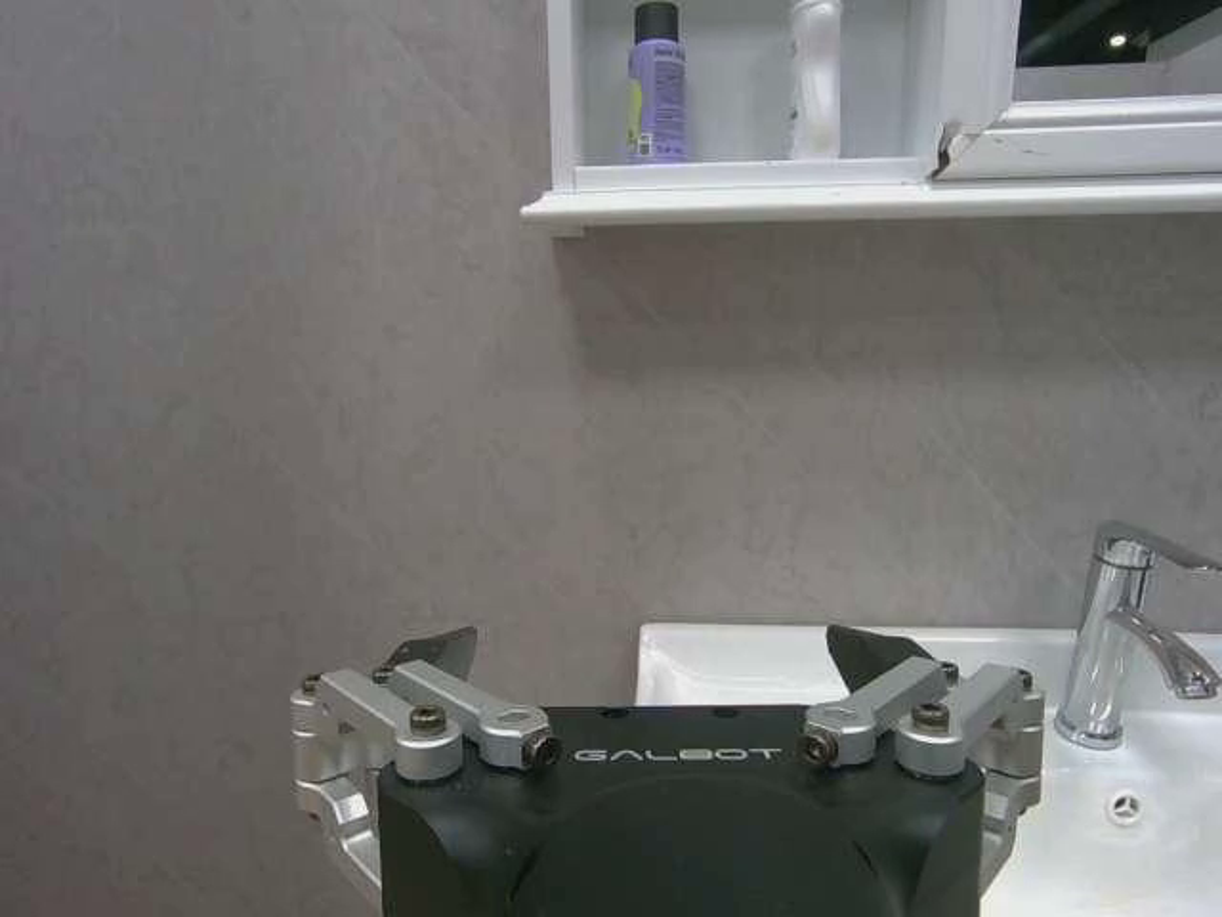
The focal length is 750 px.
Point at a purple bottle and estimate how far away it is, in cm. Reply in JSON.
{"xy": [655, 62], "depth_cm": 56.1}
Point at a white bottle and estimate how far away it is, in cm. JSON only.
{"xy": [825, 33], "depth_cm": 55.3}
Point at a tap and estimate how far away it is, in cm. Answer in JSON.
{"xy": [1127, 553], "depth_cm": 59.2}
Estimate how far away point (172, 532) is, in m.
0.769
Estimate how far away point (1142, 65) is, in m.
0.546
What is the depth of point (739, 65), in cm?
62.5
